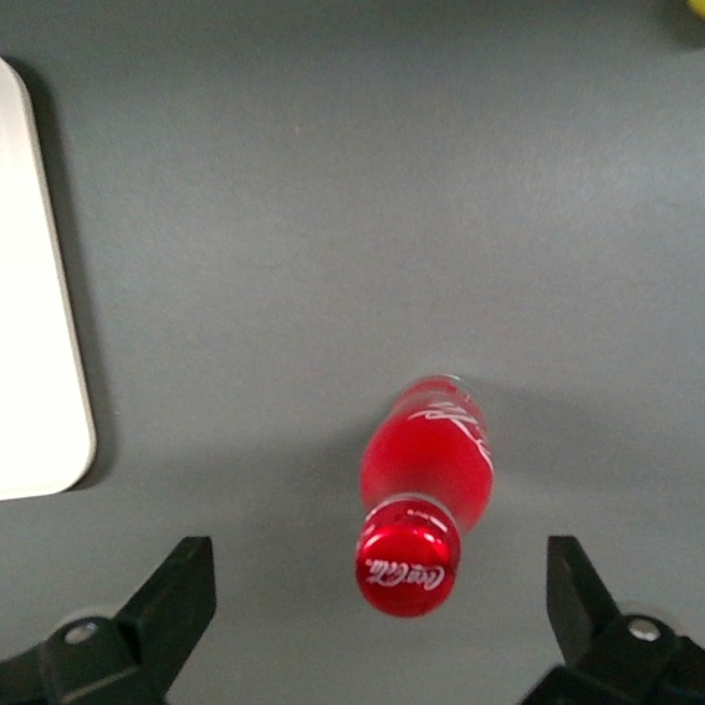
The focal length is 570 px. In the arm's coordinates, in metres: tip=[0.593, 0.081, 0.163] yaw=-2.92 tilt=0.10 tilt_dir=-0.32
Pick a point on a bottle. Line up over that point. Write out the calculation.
Bottle: at (427, 477)
Where the gripper would land: (374, 547)
Gap right in the image ≈ 0.013 m
Gap up in the image ≈ 0.013 m
Image right, in the arm's axes = (cos(yaw), sin(yaw)) = (cos(-2.92), sin(-2.92)) = (-0.976, -0.220)
Image up, in the arm's axes = (-sin(yaw), cos(yaw)) = (0.220, -0.976)
Move = gap right * image right + gap up * image up = 0.013 * (-0.976, -0.220) + 0.013 * (0.220, -0.976) = (-0.010, -0.016) m
Target = tip + move = (0.593, 0.081) + (-0.010, -0.016) = (0.583, 0.065) m
Length of the move = sqrt((-0.010)^2 + (-0.016)^2) = 0.019 m
Lined up already (within 0.02 m)? 0.019 < 0.02, so yes
